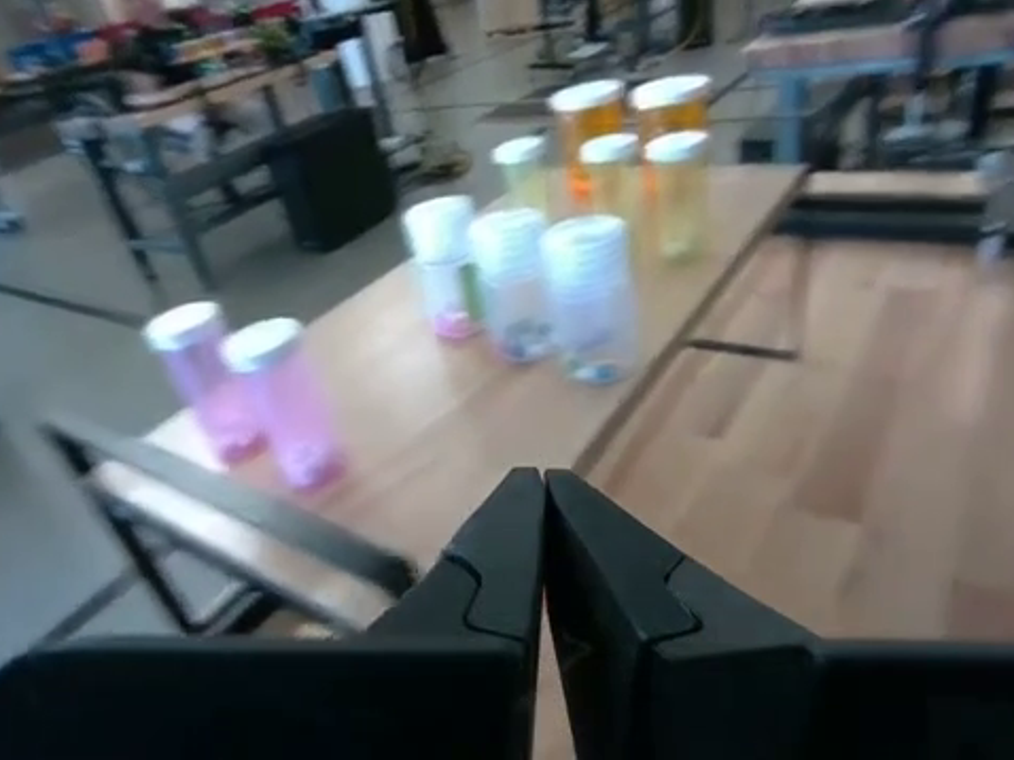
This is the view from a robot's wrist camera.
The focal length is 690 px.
If the white cap located at <616, 147> were pushed straight away from the pink bottle located at <261, 349>, which way would it move from the camera's view, right or left? right
If I nudge the white cap located at <616, 147> closer to the pink bottle located at <261, 349>, which way does it travel in the photo, right or left? left
A scanner reads this picture one horizontal line at a time, beginning with the top line. Which of the white cap located at <616, 147> or the pink bottle located at <261, 349> does it reach first? the white cap
Would the lens need a shorter focus distance for the pink bottle located at <261, 349> than for the white cap located at <616, 147>? yes
